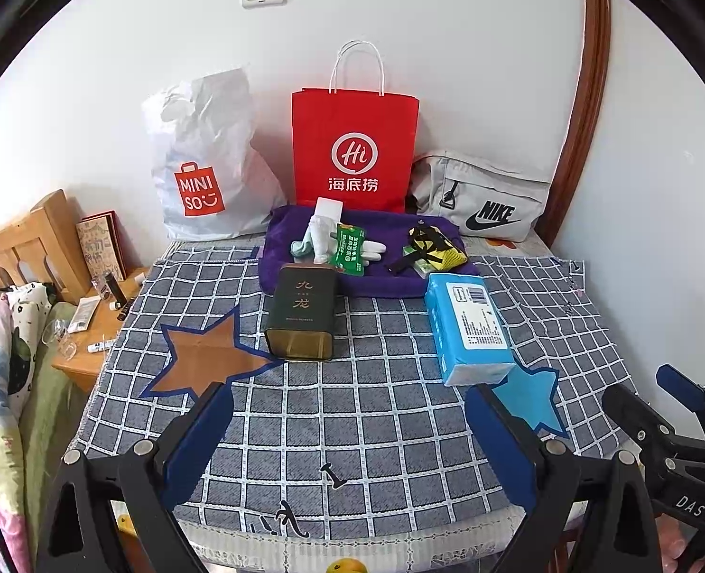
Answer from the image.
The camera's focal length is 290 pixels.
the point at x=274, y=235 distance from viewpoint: 50.2 cm.
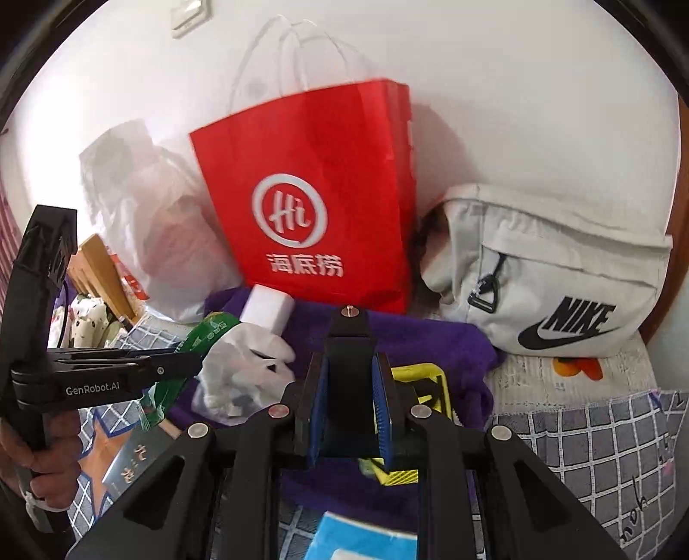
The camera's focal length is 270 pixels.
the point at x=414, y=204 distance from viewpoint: 29.4 cm.
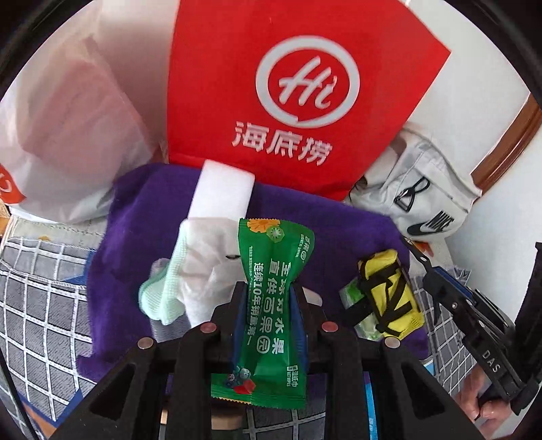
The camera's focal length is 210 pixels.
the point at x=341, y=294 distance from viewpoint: 21.5 cm.
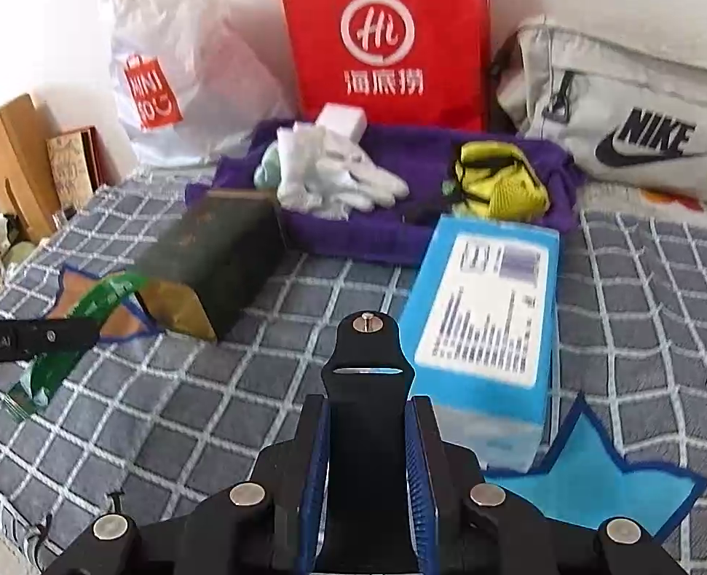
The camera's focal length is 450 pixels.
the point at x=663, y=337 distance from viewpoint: 26.9 cm.
